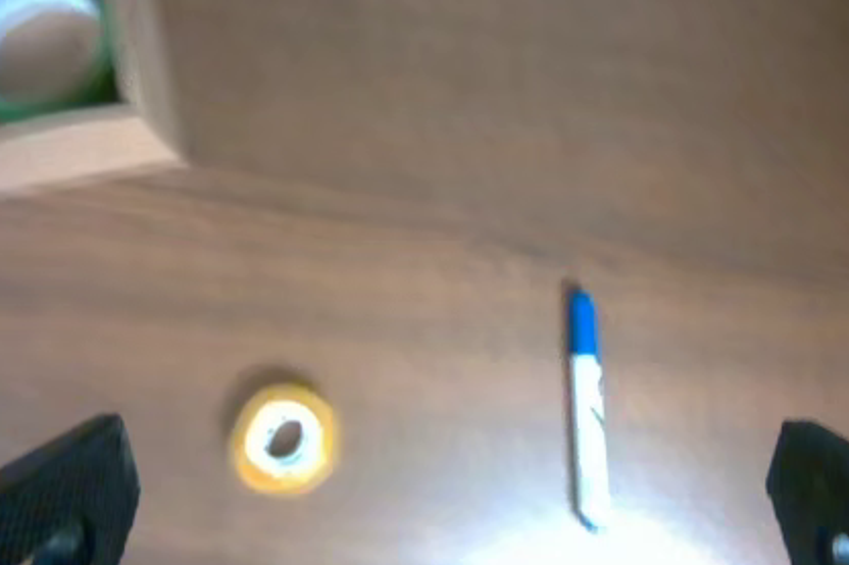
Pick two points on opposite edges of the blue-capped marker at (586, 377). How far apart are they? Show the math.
Actual size ≈ 14.4 cm
Endpoints: (582, 290), (595, 528)
Apparent size = √((595 - 582)² + (528 - 290)²) = 238 px
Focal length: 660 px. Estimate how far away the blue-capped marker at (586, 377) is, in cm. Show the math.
Depth = focal length · actual size / apparent size = 660 · 14.4 / 238 = 39.9 cm
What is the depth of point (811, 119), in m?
0.49
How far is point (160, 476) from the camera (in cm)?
35.9
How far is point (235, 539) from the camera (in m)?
0.36
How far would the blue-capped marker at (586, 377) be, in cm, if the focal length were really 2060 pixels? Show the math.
Depth = focal length · actual size / apparent size = 2060 · 14.4 / 238 = 124.6 cm
